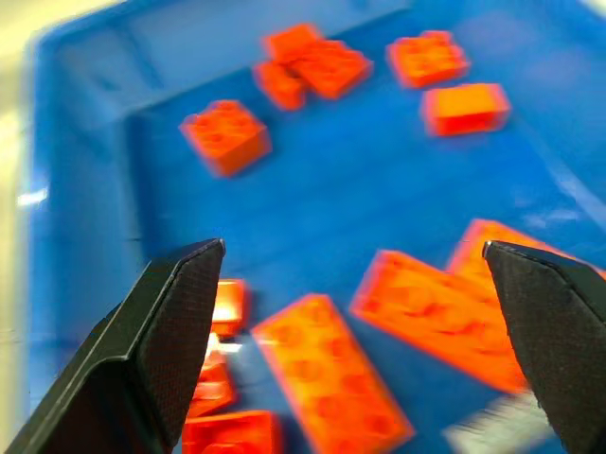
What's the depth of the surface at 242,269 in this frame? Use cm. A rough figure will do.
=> 18 cm
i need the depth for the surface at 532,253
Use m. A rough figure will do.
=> 0.09 m
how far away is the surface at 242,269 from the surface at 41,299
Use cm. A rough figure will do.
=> 8 cm
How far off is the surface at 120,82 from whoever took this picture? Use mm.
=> 227 mm
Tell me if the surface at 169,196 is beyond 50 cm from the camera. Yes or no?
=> no
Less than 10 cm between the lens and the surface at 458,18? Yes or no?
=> no
